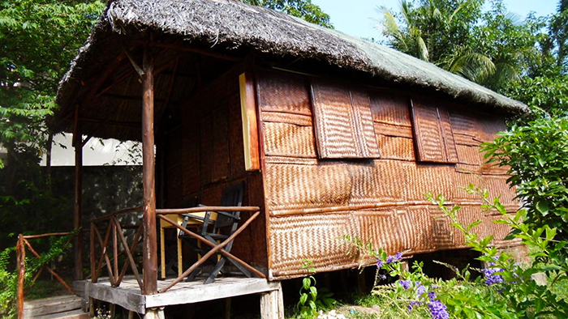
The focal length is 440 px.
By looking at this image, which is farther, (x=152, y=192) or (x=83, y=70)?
(x=83, y=70)

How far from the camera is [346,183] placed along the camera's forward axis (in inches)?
192

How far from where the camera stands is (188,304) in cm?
528

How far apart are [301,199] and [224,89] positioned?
5.39 feet

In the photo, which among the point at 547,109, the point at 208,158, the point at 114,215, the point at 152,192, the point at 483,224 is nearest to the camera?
the point at 152,192

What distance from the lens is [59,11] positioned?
22.9 feet

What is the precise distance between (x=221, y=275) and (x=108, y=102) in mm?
2989

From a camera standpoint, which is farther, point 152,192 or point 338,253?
point 338,253

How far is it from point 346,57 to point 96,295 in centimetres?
371

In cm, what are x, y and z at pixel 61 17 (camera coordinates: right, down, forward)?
(-367, -235, 721)

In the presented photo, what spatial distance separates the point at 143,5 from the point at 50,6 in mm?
4486

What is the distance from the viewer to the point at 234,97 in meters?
4.91

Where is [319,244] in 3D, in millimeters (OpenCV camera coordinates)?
(360, 873, 4461)

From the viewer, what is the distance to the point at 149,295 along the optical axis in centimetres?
342

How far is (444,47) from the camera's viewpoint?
16016mm

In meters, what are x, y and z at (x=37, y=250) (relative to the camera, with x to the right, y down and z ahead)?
(-4.31, 1.60, 7.66)

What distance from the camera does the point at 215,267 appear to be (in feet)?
13.6

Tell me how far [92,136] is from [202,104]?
218cm

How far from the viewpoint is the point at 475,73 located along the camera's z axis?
14734mm

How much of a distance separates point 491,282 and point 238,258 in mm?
2400

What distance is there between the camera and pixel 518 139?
3.28m

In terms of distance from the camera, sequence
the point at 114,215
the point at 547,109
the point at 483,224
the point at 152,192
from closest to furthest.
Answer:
the point at 152,192 → the point at 114,215 → the point at 483,224 → the point at 547,109

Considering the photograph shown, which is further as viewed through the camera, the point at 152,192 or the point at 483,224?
the point at 483,224
